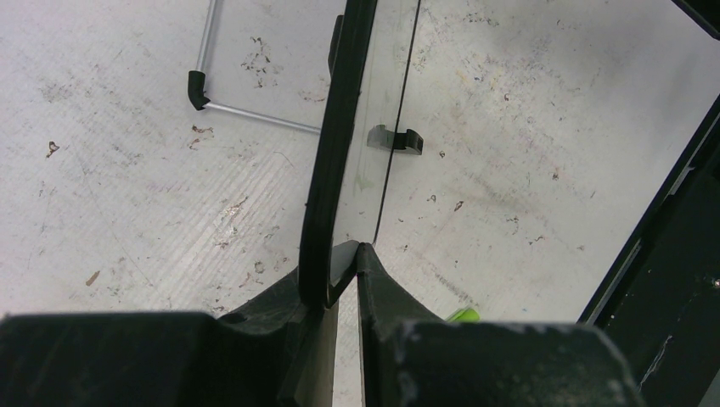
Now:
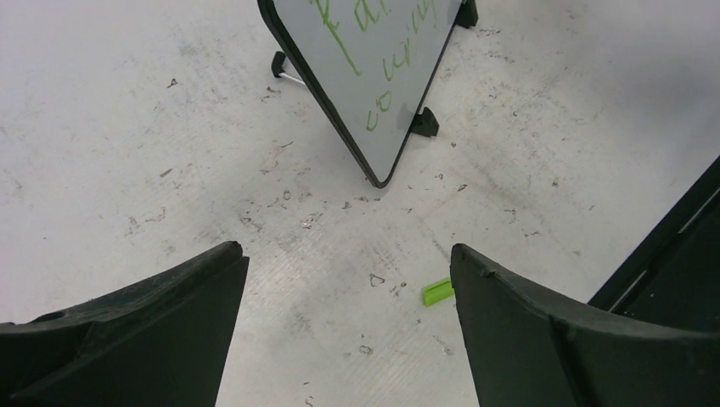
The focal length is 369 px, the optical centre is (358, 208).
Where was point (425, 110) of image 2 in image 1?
[407, 132]
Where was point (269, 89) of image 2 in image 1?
[195, 129]
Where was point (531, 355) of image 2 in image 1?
on the gripper
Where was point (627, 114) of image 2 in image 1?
[625, 72]
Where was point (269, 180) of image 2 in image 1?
[232, 253]
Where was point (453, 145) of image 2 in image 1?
[442, 155]
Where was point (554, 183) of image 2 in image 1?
[555, 175]
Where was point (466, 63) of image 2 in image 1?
[442, 37]
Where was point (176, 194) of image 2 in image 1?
[117, 302]
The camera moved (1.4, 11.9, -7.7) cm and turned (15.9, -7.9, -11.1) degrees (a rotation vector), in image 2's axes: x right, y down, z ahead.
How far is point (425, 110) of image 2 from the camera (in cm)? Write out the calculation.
Match in image 1: (407, 132)
Lens distortion: small
With the camera's turn undone = (407, 132) rotated by (-15.9, 7.9, 11.1) degrees = (463, 250)
Disparity in y = 250 − 110 = 140 px
Pixels from centre = 250 − 208 = 42 px
Depth = (focal length × move down − pixels from centre × move ahead) ÷ disparity = (369 × 11.9 − 42 × (-7.7)) ÷ 140 = (4391.1 − (-323.4)) ÷ 140 = 4714.5 ÷ 140 = 33.7 cm
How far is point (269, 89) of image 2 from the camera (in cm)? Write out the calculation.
Match in image 1: (195, 129)
Lens distortion: small
With the camera's turn undone = (195, 129) rotated by (-15.9, 7.9, 11.1) degrees = (263, 210)
Disparity in y = 210 − 89 = 121 px
Pixels from centre = 210 − 208 = 2 px
Depth = (focal length × move down − pixels from centre × move ahead) ÷ disparity = (369 × 11.9 − 2 × (-7.7)) ÷ 121 = (4391.1 − (-15.4)) ÷ 121 = 4406.5 ÷ 121 = 36.4 cm
